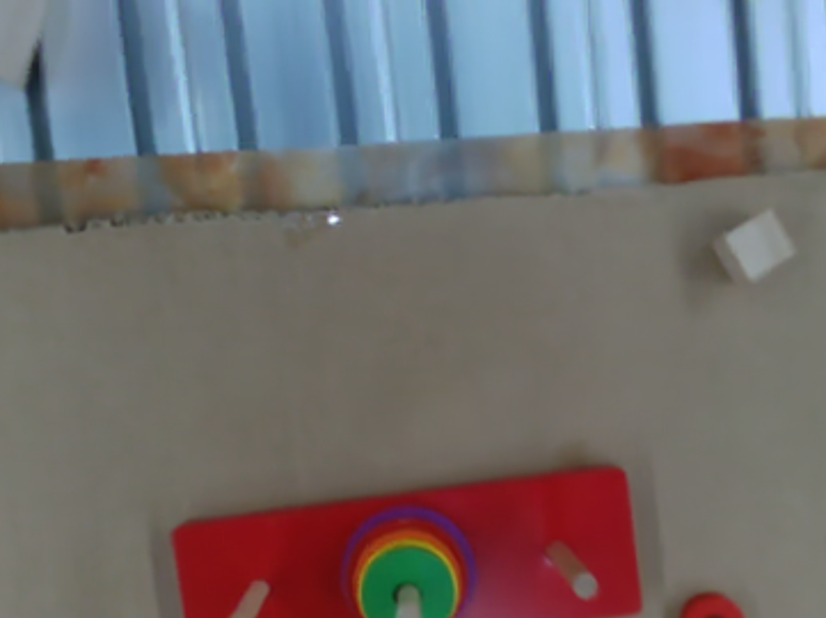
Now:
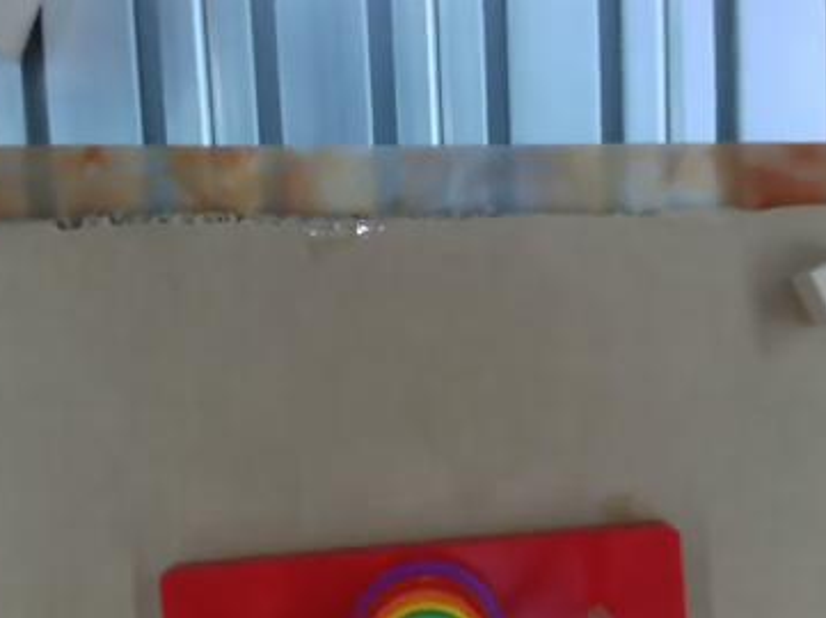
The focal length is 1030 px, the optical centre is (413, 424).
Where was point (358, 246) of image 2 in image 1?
[330, 234]
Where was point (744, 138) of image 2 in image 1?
[664, 121]
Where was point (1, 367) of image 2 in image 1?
[22, 357]
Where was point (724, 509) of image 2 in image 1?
[664, 450]
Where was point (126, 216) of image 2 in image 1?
[125, 218]
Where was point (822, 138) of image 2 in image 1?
[733, 117]
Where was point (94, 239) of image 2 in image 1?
[99, 240]
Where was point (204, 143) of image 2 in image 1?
[190, 151]
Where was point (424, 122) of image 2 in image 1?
[381, 123]
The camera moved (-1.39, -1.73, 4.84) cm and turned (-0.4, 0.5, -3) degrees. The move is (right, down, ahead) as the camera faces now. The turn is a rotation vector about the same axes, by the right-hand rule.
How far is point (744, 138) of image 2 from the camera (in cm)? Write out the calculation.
Same point in image 1: (664, 121)
Lens distortion: small
Corrected for the turn = (664, 121) rotated by (0.4, -0.5, 3) degrees = (671, 127)
Shift in x = 671 - 744 = -73 px
Pixels from centre = 671 - 413 = 258 px
Depth = (focal length * move right - pixels from centre * move ahead) / shift = (1030 * (-1.39) - 258 * 4.84) / (-73) = (-1431.7 - 1248.72) / (-73) = -2680.42 / (-73) = 36.7 cm
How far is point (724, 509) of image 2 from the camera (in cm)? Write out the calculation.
Same point in image 1: (664, 450)
Lens distortion: small
Corrected for the turn = (664, 450) rotated by (0.4, -0.5, 3) degrees = (653, 456)
Shift in x = 653 - 724 = -71 px
Pixels from centre = 653 - 413 = 240 px
Depth = (focal length * move right - pixels from centre * move ahead) / shift = (1030 * (-1.39) - 240 * 4.84) / (-71) = (-1431.7 - 1161.6) / (-71) = -2593.3 / (-71) = 36.5 cm
